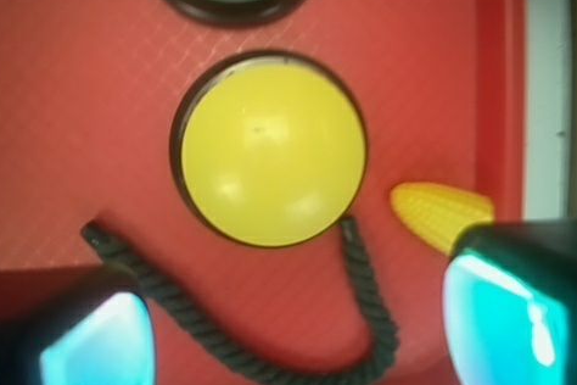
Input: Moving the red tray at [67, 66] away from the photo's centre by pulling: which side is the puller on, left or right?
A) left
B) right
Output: A)
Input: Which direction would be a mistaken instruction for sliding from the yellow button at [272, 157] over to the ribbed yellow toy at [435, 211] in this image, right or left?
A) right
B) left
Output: B)
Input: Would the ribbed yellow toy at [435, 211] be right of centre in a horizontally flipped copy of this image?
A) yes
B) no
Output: B)
